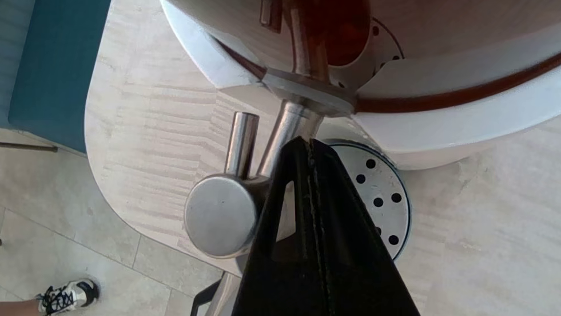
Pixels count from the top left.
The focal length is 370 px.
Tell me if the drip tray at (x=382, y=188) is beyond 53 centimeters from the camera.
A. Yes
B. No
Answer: B
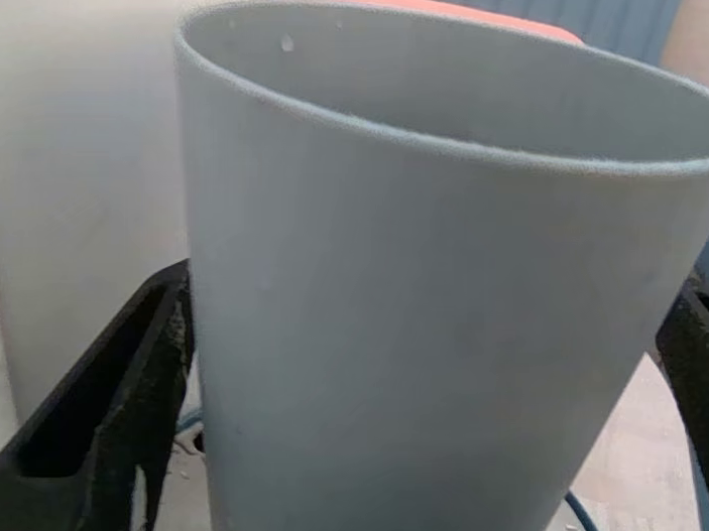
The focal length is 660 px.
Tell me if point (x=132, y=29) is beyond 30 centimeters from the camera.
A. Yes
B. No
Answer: B
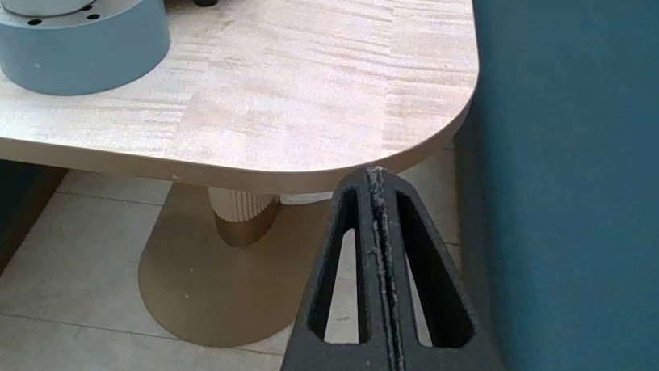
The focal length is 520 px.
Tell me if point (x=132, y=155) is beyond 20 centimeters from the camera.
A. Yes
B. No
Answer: A
